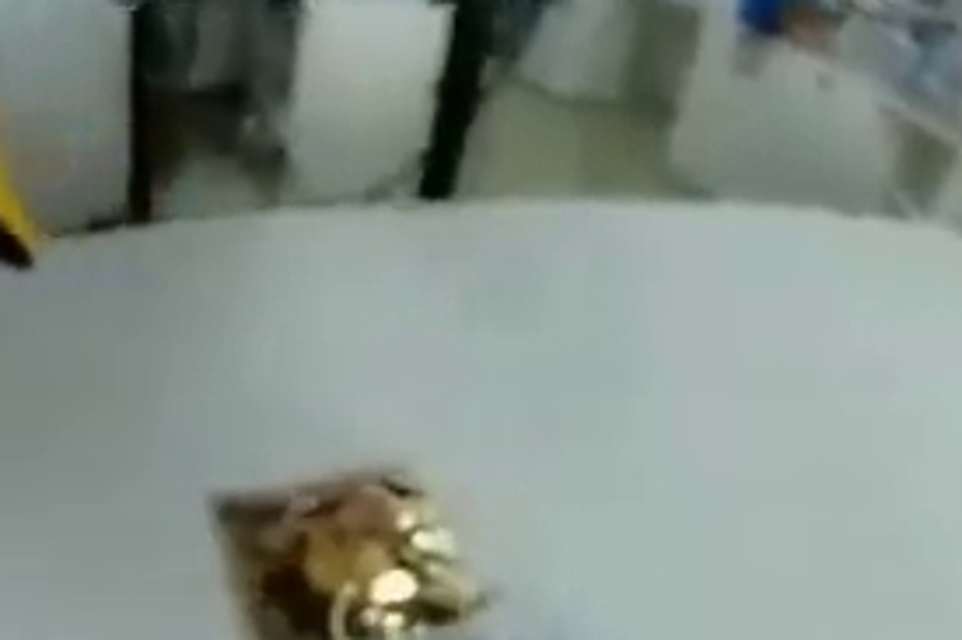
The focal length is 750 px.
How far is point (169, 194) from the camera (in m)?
1.663
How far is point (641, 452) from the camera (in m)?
0.269
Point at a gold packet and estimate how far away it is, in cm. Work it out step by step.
Position in the image: (341, 561)
Edges: (236, 585), (451, 539)
Apparent size = √((451 - 236)² + (585 - 539)²) = 220 px
Actual size ≈ 6.5 cm
Depth = focal length · actual size / apparent size = 750 · 6.5 / 220 = 22.2 cm
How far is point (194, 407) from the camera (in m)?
0.253
